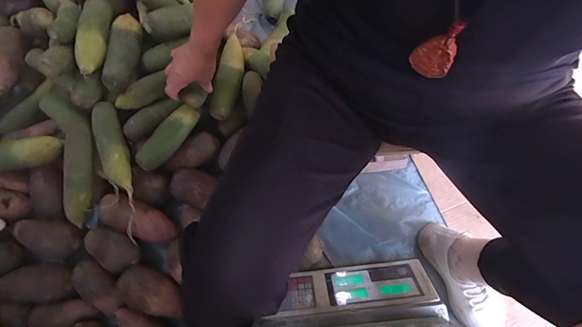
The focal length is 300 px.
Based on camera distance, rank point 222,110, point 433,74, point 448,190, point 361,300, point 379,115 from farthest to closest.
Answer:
point 448,190
point 222,110
point 361,300
point 379,115
point 433,74

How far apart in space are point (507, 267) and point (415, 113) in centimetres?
24.9

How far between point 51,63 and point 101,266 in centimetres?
41.3

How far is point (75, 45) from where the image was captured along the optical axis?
0.59 m

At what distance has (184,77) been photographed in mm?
535

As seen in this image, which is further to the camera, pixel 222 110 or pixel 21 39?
pixel 21 39

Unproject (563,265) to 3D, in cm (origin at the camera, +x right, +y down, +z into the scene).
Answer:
(32.4, 12.2, 35.3)

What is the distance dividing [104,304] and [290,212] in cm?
52.6

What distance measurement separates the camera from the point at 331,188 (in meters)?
0.35

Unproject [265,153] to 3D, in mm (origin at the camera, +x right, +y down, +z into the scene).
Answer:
(-31, -12, 352)

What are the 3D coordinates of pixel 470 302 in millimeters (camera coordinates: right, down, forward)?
(343, 266, 565)

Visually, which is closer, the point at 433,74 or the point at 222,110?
the point at 433,74

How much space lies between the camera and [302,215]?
316 mm

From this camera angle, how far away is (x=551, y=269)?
1.179 feet

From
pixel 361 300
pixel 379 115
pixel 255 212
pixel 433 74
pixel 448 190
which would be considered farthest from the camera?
pixel 448 190

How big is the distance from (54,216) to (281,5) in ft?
2.40

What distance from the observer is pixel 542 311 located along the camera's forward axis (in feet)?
1.13

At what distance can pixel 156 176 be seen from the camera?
0.64 meters

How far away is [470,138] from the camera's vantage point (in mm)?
370

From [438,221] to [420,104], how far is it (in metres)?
0.43

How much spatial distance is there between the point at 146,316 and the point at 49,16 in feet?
2.19

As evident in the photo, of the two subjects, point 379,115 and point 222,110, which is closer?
point 379,115

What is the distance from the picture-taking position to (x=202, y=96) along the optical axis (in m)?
0.60
